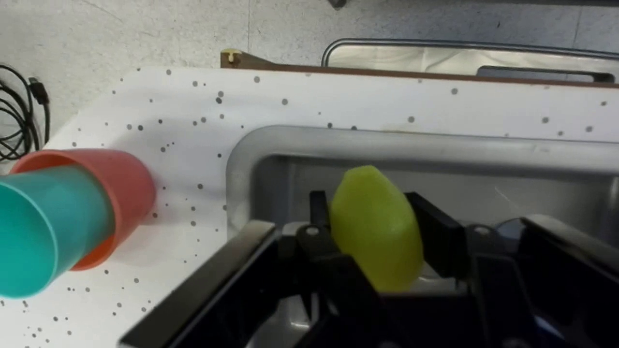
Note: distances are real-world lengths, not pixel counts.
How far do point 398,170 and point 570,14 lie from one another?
64.4 cm

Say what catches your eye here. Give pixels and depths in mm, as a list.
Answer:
- smooth teal cup [82,203]: 149 mm
- coral-red cup [127,181]: 174 mm

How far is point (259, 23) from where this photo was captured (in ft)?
2.323

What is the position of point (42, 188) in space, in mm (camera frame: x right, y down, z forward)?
(-104, 6, 139)

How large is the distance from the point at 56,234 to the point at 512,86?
200 mm

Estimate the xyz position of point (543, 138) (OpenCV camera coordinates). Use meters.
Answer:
(0.107, -0.016, 0.162)

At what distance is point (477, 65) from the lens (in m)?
0.279

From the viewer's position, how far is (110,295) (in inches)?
8.54

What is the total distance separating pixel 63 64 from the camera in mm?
778

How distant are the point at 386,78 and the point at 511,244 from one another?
9.1cm

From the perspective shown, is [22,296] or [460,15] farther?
[460,15]

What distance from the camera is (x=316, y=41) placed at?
0.703 metres

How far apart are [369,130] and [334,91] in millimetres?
26

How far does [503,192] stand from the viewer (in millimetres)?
222

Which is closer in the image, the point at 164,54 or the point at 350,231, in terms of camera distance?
the point at 350,231

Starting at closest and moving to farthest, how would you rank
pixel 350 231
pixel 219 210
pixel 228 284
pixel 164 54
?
pixel 228 284 < pixel 350 231 < pixel 219 210 < pixel 164 54

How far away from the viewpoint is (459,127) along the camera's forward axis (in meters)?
0.168

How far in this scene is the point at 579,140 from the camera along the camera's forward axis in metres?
0.159
